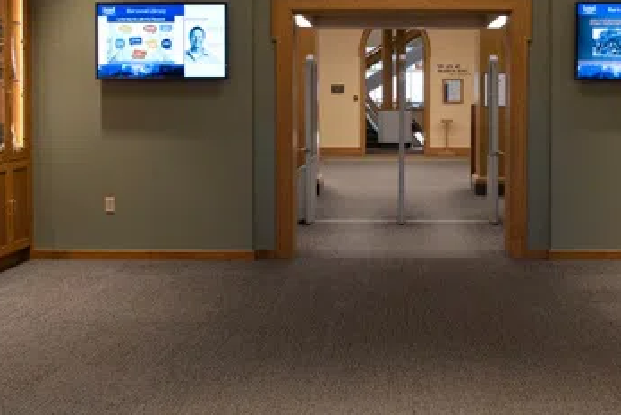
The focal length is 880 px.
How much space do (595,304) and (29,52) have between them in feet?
16.2

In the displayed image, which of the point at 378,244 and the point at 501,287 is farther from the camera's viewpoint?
the point at 378,244

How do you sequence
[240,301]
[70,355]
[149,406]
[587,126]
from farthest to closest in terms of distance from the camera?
[587,126] > [240,301] > [70,355] > [149,406]

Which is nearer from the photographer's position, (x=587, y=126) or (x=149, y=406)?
(x=149, y=406)

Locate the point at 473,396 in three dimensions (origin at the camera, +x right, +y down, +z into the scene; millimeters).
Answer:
(735, 843, 3986)

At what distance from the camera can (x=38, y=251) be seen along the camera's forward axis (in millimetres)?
7671

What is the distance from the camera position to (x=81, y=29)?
24.5ft

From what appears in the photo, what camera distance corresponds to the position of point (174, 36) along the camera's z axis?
287 inches

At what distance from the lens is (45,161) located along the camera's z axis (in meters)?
7.61

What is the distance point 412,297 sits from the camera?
6.01m

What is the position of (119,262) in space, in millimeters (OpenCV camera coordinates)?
(-1556, 435, 7532)

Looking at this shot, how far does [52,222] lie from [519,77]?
4.08 m

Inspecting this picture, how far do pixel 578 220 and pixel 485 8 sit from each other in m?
1.96

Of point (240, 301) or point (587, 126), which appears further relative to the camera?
point (587, 126)

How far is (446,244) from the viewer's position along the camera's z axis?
821 cm

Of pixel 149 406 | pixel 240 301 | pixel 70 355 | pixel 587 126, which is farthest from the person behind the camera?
pixel 587 126

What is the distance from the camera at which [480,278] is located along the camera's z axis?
662cm

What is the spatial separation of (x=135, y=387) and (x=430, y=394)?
1.37 meters

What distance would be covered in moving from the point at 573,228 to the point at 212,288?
3035 millimetres

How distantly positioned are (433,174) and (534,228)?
7.98m

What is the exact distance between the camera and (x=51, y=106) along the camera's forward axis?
24.8 ft

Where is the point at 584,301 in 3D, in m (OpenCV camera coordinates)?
(1.82, 0.62, 5.78)

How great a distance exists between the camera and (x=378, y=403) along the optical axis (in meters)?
3.93
